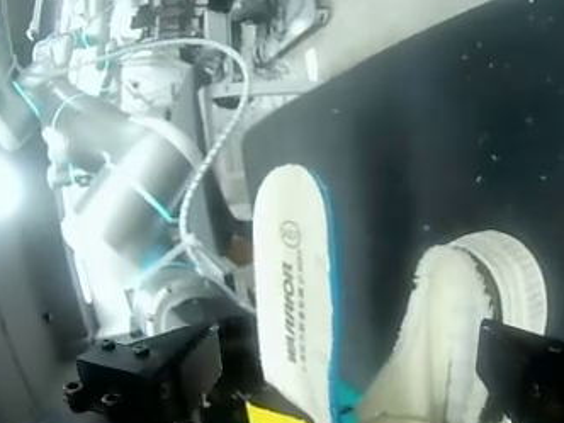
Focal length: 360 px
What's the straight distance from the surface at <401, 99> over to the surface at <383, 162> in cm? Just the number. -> 5.9
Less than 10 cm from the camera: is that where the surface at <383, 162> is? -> no
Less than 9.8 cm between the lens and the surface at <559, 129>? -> no
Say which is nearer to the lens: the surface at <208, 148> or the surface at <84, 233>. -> surface at <84, 233>
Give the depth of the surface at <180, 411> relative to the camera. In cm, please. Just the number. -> 8.2
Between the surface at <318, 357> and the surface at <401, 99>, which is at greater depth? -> surface at <401, 99>
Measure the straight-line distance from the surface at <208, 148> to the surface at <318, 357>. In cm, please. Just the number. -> 114.7
